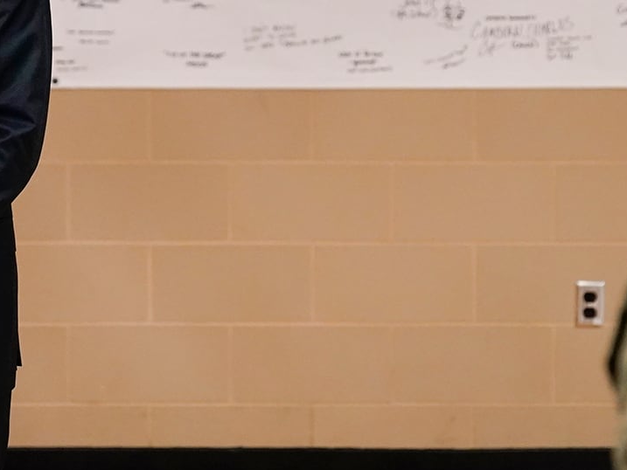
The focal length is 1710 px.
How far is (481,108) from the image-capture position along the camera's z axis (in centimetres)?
472

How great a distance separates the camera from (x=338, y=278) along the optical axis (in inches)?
189

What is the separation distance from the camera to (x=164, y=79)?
4.73 meters

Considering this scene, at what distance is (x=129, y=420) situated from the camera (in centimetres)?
485

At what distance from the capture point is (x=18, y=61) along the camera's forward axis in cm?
262

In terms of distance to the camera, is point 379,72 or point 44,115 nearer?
point 44,115

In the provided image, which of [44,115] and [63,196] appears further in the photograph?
[63,196]

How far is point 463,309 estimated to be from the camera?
4.80 m

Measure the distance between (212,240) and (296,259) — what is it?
24 cm

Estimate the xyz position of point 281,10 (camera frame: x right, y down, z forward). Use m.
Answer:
(-0.09, -0.62, 4.70)

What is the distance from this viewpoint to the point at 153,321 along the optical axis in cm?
483

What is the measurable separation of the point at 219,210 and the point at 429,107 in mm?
651

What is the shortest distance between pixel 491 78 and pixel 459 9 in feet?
0.69

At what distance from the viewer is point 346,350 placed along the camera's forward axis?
482cm

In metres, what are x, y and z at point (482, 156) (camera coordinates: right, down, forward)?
(0.47, -0.22, 4.74)

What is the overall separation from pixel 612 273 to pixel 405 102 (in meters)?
0.75

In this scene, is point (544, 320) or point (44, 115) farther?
point (544, 320)

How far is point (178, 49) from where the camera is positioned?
472 centimetres

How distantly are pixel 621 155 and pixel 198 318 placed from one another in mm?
1264

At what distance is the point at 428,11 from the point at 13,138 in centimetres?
228

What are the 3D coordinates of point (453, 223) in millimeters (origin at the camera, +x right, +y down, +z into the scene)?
(390, -33, 4767)
